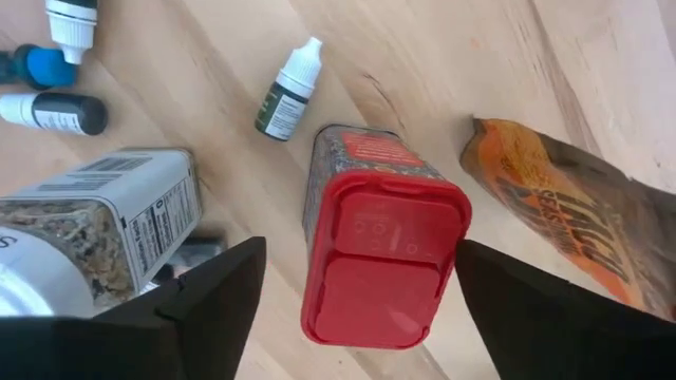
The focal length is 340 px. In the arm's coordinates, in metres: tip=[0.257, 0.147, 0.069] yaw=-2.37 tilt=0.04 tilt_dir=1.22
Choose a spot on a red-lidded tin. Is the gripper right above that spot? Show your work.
Red-lidded tin: pixel (379, 259)
Spot straight below the gripper: (368, 249)
Offset right in the picture ≈ 0.004 m
Offset up in the picture ≈ -0.003 m
Picture right, in the arm's axes = (cos(yaw), sin(yaw)) = (cos(-2.37), sin(-2.37)) = (-0.717, -0.697)
Picture up, in the arm's axes = (-sin(yaw), cos(yaw)) = (0.697, -0.717)
Move = offset right × picture right + offset up × picture up = 0.004 × (-0.717, -0.697) + (-0.003) × (0.697, -0.717) = (-0.005, -0.001) m
New position = tip + move = (0.257, 0.147) + (-0.005, -0.001) = (0.252, 0.146) m
Length of the move = √((-0.005)² + (-0.001)²) = 0.005 m
Lined up (within 0.02 m)? 0.005 < 0.02, so yes
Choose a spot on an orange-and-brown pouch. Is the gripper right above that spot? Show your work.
Orange-and-brown pouch: pixel (576, 228)
Spot straight below the gripper: (368, 249)
Offset right in the picture ≈ 0.065 m
Offset up in the picture ≈ 0.008 m
Picture right, in the arm's axes = (cos(yaw), sin(yaw)) = (cos(-2.37), sin(-2.37)) = (-0.717, -0.697)
Picture up, in the arm's axes = (-sin(yaw), cos(yaw)) = (0.697, -0.717)
Move = offset right × picture right + offset up × picture up = 0.065 × (-0.717, -0.697) + 0.008 × (0.697, -0.717) = (-0.041, -0.051) m
New position = tip + move = (0.257, 0.147) + (-0.041, -0.051) = (0.216, 0.096) m
Length of the move = √((-0.041)² + (-0.051)²) = 0.065 m
Lined up (within 0.02 m)? 0.065 ≥ 0.02, so no
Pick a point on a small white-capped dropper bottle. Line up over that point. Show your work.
Small white-capped dropper bottle: pixel (287, 89)
Spot straight below the gripper: (368, 249)
Offset right in the picture ≈ -0.035 m
Offset up in the picture ≈ 0.043 m
Picture right, in the arm's axes = (cos(yaw), sin(yaw)) = (cos(-2.37), sin(-2.37)) = (-0.717, -0.697)
Picture up, in the arm's axes = (-sin(yaw), cos(yaw)) = (0.697, -0.717)
Move = offset right × picture right + offset up × picture up = -0.035 × (-0.717, -0.697) + 0.043 × (0.697, -0.717) = (0.055, -0.006) m
New position = tip + move = (0.257, 0.147) + (0.055, -0.006) = (0.312, 0.141) m
Length of the move = √(0.055² + (-0.006)²) = 0.055 m
Already lined up (within 0.02 m)? 0.055 ≥ 0.02, so no
